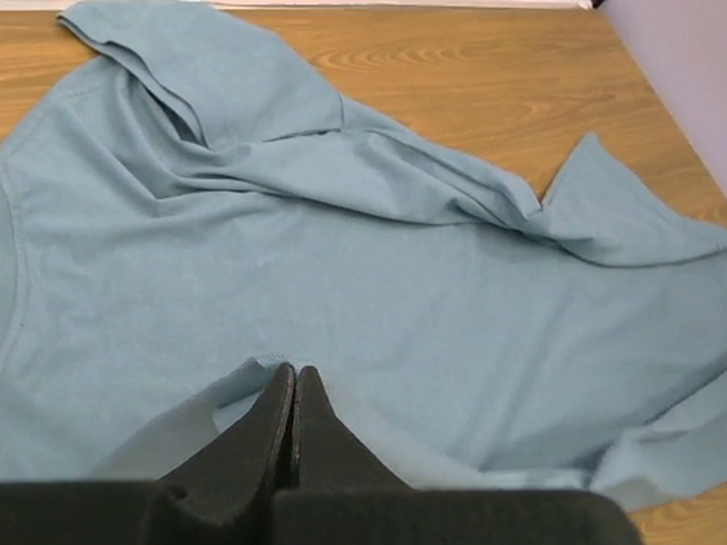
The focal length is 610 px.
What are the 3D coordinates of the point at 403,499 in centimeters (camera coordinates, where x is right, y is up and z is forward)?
(0.2, -1.2, 3.2)

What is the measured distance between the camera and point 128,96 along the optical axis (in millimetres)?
429

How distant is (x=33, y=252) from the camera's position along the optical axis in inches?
14.18

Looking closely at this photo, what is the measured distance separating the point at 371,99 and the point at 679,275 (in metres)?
0.34

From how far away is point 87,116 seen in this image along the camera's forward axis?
413mm

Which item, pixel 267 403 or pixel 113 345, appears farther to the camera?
pixel 113 345

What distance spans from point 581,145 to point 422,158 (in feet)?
0.68

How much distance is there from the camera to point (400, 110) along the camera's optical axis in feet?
1.80

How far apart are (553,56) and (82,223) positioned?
53.3 centimetres

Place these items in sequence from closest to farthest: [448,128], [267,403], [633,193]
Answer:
[267,403], [448,128], [633,193]

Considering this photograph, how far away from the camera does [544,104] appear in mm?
637

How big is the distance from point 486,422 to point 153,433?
0.23 meters

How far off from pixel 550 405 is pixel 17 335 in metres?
0.37

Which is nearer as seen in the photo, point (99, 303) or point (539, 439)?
point (99, 303)

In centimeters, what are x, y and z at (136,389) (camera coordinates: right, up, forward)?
(-13.5, -6.9, 34.7)

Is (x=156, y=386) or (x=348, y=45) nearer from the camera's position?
(x=156, y=386)

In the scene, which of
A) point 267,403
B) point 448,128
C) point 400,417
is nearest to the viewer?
point 267,403

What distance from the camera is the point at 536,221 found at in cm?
49.7

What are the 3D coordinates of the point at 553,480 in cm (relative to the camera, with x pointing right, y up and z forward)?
(13.3, -14.7, 42.7)

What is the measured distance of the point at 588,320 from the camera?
1.705 feet

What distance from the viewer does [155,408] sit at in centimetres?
34.6

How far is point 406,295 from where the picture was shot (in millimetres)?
455

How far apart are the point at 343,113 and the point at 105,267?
0.769 feet
